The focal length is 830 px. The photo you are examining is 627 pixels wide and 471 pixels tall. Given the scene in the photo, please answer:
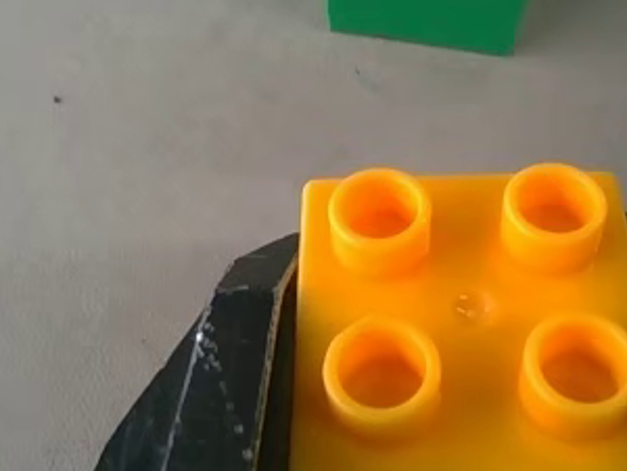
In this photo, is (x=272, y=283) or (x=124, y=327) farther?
(x=124, y=327)

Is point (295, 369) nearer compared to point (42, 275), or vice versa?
point (295, 369)

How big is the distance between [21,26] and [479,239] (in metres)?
0.098

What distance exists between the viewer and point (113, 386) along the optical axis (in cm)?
11.5

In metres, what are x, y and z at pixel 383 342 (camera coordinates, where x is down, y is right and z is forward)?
(0.010, 0.006, 0.074)

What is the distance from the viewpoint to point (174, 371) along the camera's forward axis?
7.2 cm

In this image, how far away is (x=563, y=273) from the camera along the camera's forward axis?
0.078 metres

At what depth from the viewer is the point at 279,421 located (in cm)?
7.0

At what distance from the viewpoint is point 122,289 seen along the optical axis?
0.122m

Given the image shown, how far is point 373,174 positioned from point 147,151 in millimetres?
59

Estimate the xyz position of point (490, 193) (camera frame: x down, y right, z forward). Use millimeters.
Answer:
(-4, 19, 86)

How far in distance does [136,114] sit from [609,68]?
78 mm

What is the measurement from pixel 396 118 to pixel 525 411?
7.0 cm

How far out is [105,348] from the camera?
118mm

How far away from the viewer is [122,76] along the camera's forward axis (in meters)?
0.138

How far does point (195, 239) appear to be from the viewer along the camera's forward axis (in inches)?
4.91

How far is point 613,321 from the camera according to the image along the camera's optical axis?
75 millimetres

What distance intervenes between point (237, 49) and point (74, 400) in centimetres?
6.2

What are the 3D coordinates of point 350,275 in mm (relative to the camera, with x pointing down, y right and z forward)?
(4, 4, 82)

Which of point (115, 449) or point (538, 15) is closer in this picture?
point (115, 449)

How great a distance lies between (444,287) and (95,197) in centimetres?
6.8
